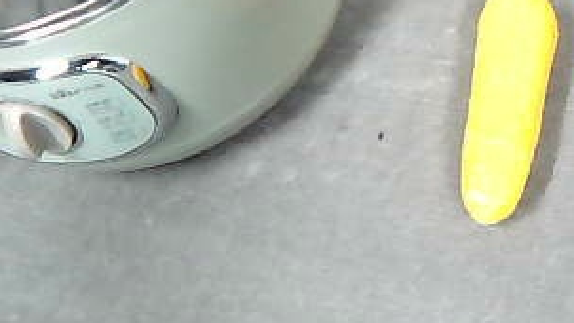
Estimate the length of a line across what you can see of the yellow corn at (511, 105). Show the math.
Real size ≈ 3.6 cm
Opposite edges: (470, 100), (542, 109)
Size in pixels = √((542 − 470)² + (109 − 100)²) = 73 px
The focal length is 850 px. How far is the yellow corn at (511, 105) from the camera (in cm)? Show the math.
Distance = focal length × real size / size in pixels = 850 × 3.6 / 73 = 41.9 cm
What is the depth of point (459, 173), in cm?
44.5
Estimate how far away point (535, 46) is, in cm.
42.8
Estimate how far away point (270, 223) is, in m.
0.458
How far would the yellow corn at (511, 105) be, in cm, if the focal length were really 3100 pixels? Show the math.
Distance = focal length × real size / size in pixels = 3100 × 3.6 / 73 = 152.9 cm
